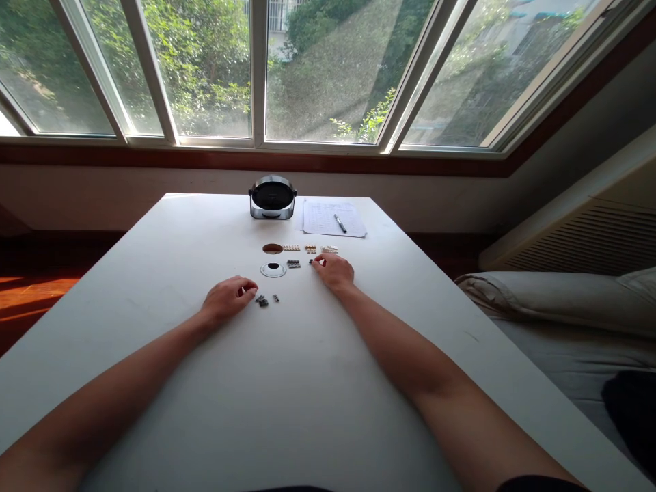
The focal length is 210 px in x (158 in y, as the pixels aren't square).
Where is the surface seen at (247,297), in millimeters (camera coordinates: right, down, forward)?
(-162, 139, 408)

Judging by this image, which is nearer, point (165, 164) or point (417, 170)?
point (165, 164)

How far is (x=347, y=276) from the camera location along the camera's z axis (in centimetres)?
51.1

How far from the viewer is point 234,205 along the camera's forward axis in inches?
31.34

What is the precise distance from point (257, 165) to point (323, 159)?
1.530 ft

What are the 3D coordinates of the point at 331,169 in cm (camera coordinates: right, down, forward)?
(1.0, -74.3, 161.8)

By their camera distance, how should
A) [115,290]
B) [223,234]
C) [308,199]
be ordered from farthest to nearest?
[308,199], [223,234], [115,290]

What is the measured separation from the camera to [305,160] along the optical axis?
1454 millimetres

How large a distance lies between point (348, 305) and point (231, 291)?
0.774ft

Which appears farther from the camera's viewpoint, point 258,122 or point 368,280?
point 258,122

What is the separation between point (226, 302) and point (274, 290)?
0.131 m

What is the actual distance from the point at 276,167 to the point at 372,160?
0.648m

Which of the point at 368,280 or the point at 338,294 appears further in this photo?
the point at 368,280

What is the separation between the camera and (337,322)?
47.0 centimetres

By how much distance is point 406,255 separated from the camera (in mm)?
708

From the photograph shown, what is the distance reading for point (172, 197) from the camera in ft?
2.475

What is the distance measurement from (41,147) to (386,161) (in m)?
2.211

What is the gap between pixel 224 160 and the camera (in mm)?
1303

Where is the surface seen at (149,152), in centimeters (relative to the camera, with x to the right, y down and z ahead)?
(-106.7, -75.7, 106.2)

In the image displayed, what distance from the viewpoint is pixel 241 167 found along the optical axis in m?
1.412

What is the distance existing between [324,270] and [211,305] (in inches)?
10.63

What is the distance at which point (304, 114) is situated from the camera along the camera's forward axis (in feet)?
3.509

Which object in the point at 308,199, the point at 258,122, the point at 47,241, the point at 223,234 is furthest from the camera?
the point at 47,241
